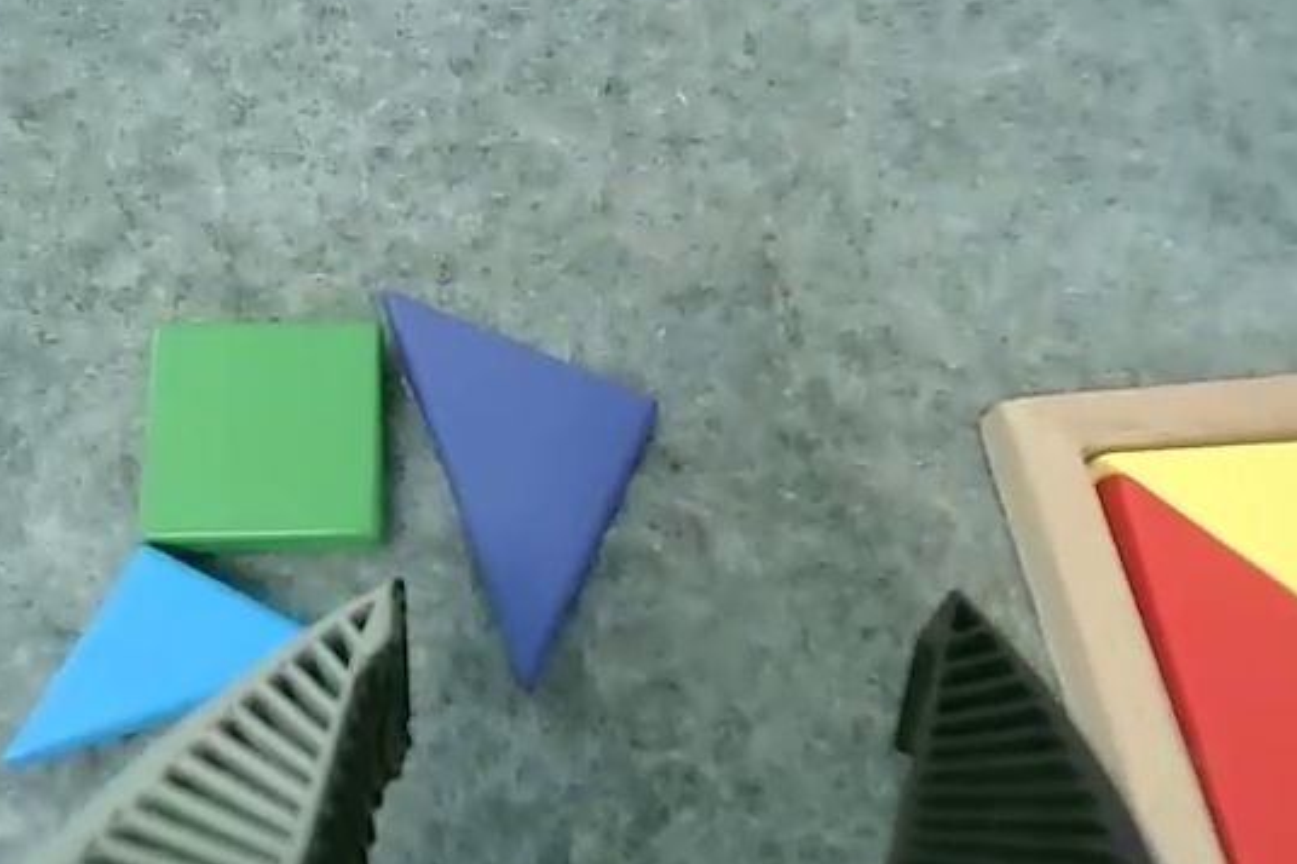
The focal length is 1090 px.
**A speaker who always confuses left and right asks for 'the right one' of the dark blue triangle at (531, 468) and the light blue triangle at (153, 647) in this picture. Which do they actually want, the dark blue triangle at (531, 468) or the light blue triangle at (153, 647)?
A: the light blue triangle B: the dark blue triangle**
A

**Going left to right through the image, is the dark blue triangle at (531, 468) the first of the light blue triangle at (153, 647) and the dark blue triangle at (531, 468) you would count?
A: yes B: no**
B

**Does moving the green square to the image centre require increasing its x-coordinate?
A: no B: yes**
B

